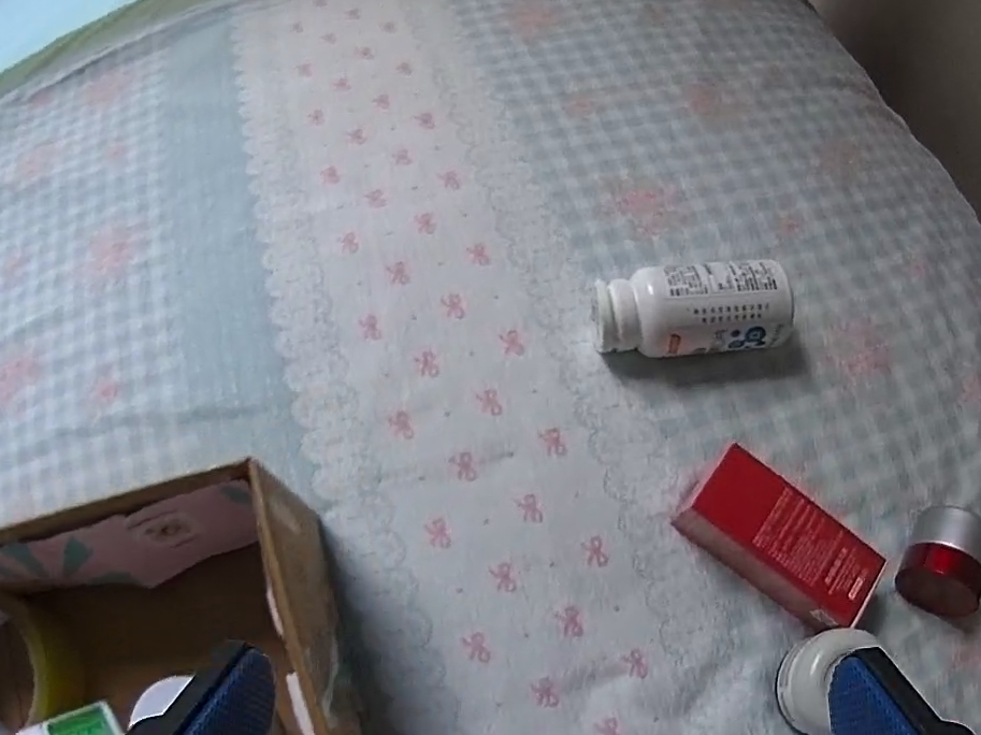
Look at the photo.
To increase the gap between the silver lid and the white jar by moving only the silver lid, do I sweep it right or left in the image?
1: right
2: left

1

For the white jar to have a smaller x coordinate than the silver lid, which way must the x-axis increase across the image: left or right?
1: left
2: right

2

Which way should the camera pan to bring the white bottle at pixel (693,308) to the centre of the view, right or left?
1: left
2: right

2

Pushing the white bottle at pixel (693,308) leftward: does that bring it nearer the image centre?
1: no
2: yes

2

